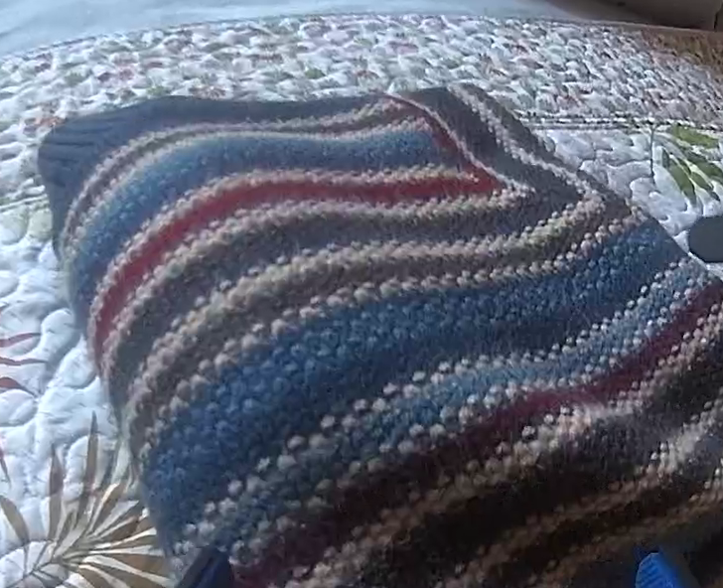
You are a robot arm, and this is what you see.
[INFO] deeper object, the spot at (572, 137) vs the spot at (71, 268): spot at (572, 137)
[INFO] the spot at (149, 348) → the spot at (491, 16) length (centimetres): 45
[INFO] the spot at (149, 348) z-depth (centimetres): 18
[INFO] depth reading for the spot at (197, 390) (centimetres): 16
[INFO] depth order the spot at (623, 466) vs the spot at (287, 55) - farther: spot at (287, 55)
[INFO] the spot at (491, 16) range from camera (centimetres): 50
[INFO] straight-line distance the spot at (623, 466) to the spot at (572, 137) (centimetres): 30
